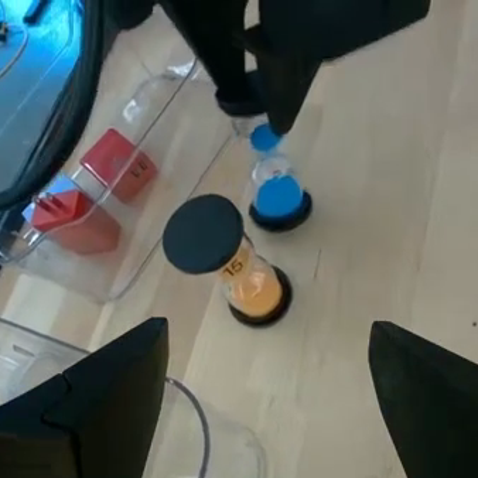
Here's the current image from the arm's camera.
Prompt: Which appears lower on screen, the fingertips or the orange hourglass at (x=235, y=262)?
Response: the fingertips

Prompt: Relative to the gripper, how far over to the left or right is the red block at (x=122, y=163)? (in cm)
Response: 10.3 centimetres left

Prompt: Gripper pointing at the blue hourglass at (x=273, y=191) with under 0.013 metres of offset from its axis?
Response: no

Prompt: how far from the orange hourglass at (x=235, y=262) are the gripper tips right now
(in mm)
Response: around 141 millimetres

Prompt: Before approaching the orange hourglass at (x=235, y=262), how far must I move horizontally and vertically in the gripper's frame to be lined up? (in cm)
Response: 0.5 centimetres left, 3.1 centimetres down

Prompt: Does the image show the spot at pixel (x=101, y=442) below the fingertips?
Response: yes

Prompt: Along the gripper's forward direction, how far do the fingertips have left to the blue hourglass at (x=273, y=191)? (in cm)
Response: around 22.7 centimetres

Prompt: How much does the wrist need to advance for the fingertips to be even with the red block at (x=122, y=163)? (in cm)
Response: around 31.5 centimetres

